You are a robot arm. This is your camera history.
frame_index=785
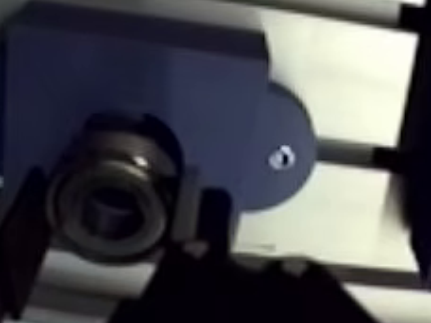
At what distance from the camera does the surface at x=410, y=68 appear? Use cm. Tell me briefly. Its depth is about 23.0 centimetres.
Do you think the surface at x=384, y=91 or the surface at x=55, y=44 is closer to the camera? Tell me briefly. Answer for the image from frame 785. The surface at x=55, y=44 is closer.
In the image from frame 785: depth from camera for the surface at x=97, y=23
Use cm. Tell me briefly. 20.4 centimetres or so.
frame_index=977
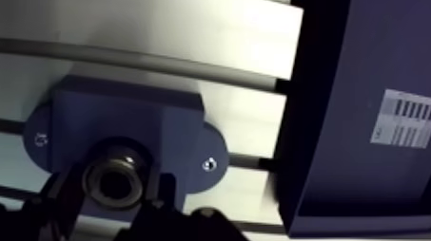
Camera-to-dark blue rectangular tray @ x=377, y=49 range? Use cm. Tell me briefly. About 19.1 centimetres from the camera.
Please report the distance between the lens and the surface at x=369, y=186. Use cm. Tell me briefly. The surface at x=369, y=186 sits about 23.0 centimetres away.
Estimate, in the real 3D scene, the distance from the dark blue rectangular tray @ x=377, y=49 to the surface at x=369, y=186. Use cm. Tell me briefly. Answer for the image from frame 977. I get 9.3 centimetres.
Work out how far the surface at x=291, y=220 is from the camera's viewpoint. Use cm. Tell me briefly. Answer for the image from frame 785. Maybe 25.3 centimetres.
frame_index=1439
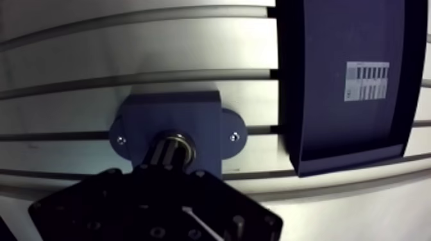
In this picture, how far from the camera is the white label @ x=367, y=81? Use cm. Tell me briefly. I'd say 18.5 centimetres.
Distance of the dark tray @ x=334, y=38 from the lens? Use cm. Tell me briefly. 17.0 centimetres or so.
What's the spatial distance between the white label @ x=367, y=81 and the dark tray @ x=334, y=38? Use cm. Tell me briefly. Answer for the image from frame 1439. About 5.3 centimetres, straight-line.
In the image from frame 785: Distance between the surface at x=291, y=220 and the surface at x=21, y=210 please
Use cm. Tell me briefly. Somewhere around 12.0 centimetres.
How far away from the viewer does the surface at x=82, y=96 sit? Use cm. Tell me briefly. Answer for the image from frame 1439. 19.2 centimetres.
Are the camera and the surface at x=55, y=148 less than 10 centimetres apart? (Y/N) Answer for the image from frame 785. N
